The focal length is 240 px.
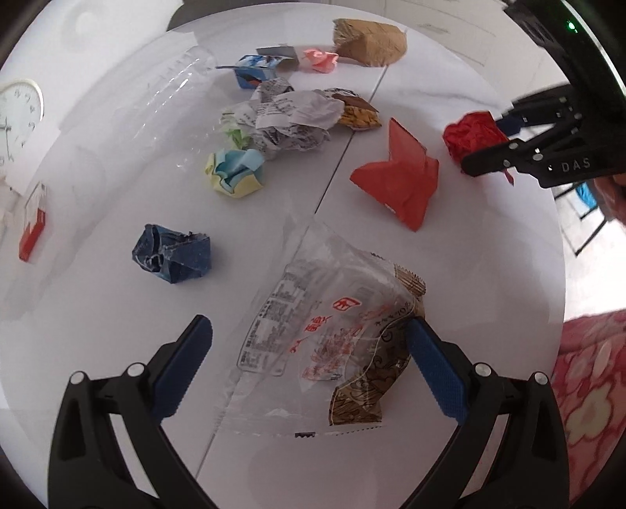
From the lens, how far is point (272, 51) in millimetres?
203

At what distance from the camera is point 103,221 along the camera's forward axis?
172 millimetres

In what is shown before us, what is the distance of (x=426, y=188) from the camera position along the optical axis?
141 mm

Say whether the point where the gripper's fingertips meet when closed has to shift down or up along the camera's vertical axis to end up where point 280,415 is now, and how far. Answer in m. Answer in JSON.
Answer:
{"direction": "down", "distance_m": 0.060}

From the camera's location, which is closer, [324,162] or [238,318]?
[238,318]

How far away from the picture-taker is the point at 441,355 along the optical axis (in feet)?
0.24

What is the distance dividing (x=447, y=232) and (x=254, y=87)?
0.767 ft

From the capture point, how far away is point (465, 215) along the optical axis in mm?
152

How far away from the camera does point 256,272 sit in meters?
0.15

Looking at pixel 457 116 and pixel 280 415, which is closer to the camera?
pixel 280 415

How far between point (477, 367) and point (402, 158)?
12.4 centimetres

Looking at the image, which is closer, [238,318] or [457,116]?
[238,318]

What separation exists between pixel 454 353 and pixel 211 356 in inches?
5.21

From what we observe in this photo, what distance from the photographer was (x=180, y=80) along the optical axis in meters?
0.25

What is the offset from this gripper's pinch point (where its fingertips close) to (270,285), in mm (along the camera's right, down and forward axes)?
(-23, -16, 14)

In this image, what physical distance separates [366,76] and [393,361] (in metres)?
0.28

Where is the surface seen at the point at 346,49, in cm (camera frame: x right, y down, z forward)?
(4.4, -24.0, 20.3)

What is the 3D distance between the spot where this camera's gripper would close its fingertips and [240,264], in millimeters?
55

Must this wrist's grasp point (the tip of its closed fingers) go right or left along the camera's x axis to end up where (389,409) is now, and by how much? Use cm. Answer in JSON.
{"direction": "right", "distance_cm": 4.8}

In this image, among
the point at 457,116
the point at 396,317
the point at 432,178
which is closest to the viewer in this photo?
the point at 396,317

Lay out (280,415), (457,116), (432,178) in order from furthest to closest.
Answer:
(457,116), (432,178), (280,415)

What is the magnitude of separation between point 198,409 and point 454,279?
0.19 metres

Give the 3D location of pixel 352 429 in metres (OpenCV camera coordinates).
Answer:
(0.026, 0.102, 0.113)

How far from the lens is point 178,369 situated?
0.07m

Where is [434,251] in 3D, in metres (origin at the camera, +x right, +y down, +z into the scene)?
(0.083, -0.002, 0.145)

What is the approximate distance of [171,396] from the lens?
64mm

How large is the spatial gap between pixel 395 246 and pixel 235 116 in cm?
14.1
